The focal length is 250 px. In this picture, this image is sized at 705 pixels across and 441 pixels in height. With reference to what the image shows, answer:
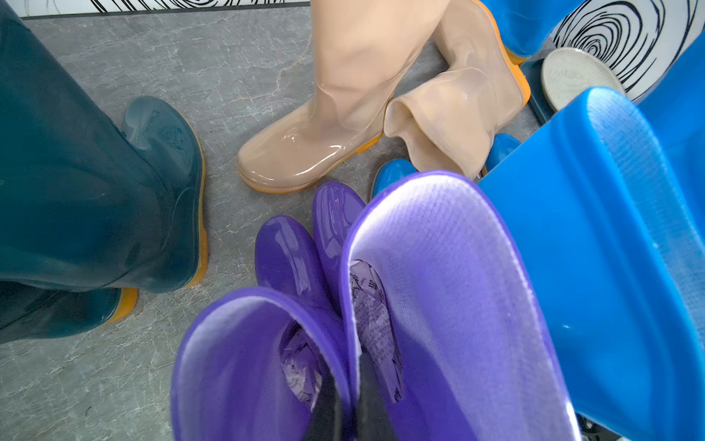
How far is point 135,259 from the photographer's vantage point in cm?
19.5

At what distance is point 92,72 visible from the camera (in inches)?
14.16

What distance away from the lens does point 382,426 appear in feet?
0.199

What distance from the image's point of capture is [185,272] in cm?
27.6

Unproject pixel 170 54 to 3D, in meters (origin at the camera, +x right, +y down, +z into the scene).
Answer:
(-0.284, -0.250, 0.389)

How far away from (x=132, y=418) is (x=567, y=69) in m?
0.910

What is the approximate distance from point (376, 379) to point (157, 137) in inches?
13.67

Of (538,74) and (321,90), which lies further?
(538,74)

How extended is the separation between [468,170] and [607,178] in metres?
0.231

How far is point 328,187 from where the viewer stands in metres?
0.336

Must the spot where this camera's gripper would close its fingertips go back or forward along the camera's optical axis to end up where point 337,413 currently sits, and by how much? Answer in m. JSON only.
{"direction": "back", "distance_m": 0.031}

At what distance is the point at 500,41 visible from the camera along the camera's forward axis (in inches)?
16.64

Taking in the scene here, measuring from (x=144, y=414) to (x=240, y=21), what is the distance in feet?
1.812

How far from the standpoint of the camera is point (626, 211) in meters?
0.107

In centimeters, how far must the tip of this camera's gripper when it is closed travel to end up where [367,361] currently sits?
1.3

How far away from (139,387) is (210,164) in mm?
268

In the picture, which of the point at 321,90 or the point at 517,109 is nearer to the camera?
the point at 321,90

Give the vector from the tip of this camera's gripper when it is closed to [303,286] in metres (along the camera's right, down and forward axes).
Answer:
(-0.053, 0.016, 0.185)

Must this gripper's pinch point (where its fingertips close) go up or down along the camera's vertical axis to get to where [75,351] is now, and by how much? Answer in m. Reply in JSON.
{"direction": "down", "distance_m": 0.084}

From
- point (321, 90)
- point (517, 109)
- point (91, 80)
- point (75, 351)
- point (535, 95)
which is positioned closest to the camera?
point (321, 90)

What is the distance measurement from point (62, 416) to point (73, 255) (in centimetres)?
26.6

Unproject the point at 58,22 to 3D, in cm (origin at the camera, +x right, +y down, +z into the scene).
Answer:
(-43.7, -28.2, 37.0)

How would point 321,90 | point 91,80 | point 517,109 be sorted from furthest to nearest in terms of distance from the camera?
point 517,109 → point 91,80 → point 321,90

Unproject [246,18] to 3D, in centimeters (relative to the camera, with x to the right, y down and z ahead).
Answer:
(-18.2, -33.7, 43.3)

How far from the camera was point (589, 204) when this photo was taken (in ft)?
0.389

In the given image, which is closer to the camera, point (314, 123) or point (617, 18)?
point (314, 123)

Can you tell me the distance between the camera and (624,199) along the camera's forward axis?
0.348ft
